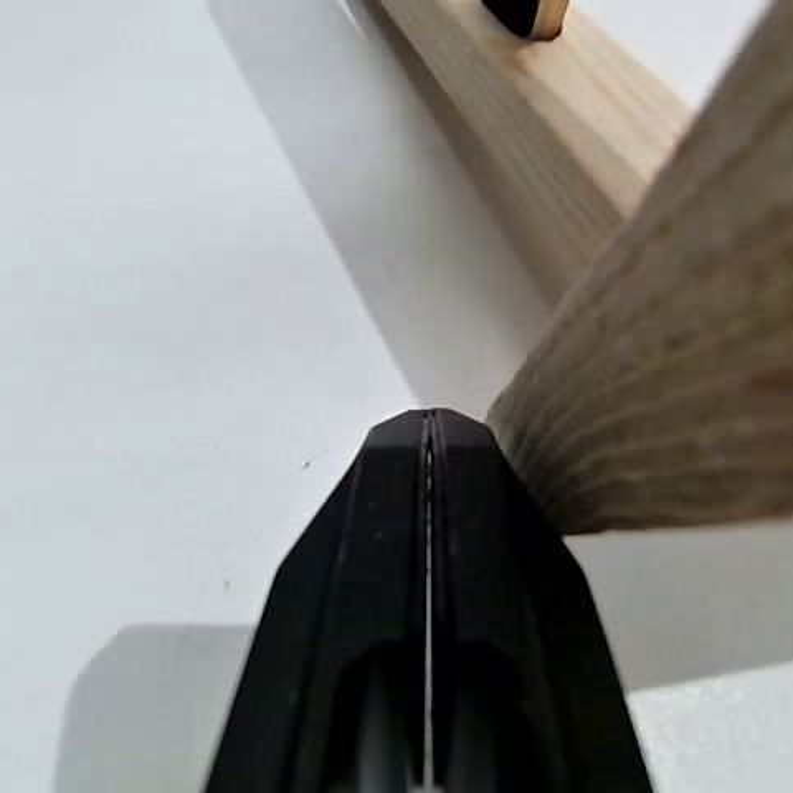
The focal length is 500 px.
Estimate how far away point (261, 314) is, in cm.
13.0
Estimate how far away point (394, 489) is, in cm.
6.8
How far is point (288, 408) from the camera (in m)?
0.118
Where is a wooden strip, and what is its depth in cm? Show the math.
Position in the image: (755, 359)
Edges: (726, 78), (726, 519)
Span in the image = 519 - 78 = 441 px
True span: about 4.2 cm
Distance = focal length * true span / span in the image = 500 * 4.2 / 441 = 4.8 cm
